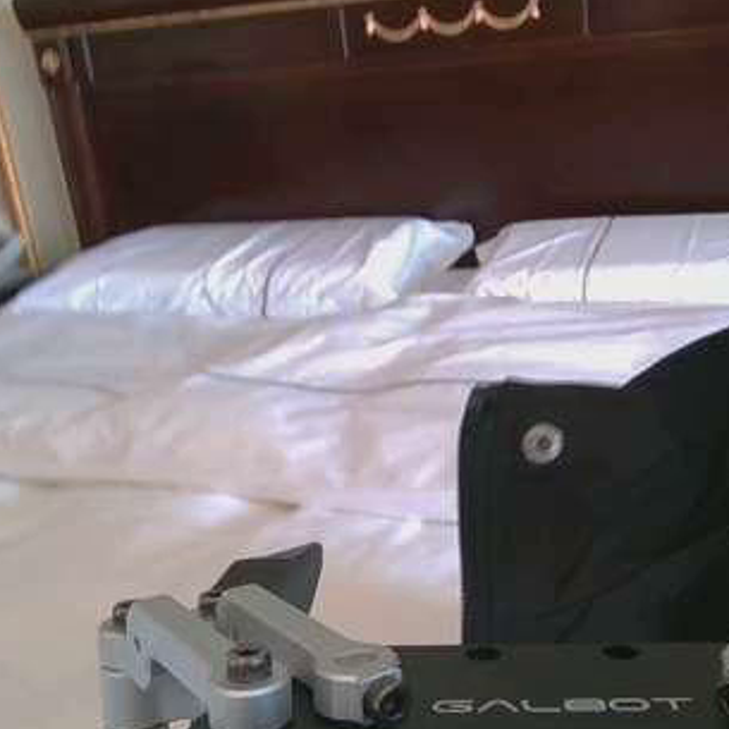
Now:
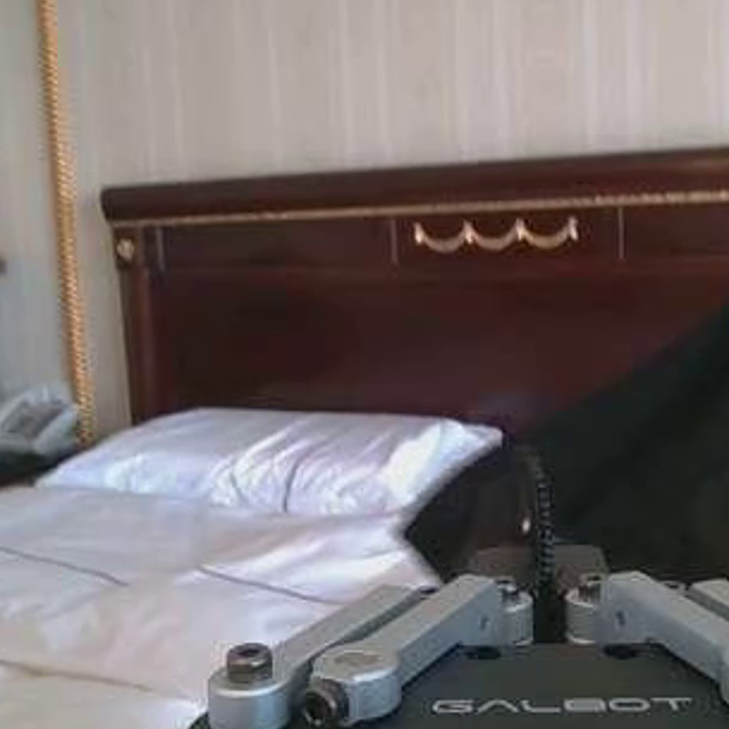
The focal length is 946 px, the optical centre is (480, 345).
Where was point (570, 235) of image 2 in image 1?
[531, 14]
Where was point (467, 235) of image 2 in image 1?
[422, 21]
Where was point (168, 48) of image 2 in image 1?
out of view
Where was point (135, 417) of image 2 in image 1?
[84, 242]
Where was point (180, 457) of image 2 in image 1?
[146, 276]
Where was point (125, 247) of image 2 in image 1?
[49, 60]
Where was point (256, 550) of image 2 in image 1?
[255, 352]
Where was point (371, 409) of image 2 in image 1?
[334, 215]
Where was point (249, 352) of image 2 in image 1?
[199, 164]
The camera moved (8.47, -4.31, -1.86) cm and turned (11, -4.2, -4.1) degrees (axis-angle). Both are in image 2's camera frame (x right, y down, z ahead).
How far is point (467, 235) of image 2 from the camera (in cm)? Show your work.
Match in image 1: (422, 21)
Lens distortion: small
Corrected for the turn = (422, 21) rotated by (-11, 4.2, 4.1) degrees = (509, 213)
Shift in x = 509 - 467 = 42 px
Pixels from centre = 509 - 480 = 29 px
Depth = (focal length * move right - pixels from centre * move ahead) / shift = (946 * 8.47 - 29 * (-1.86)) / 42 = (8012.62 - (-53.94)) / 42 = 8066.56 / 42 = 192.1 cm
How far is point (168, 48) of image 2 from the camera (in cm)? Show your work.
Match in image 1: out of view, so can't triangulate
Estimated depth ≈ 219.0 cm
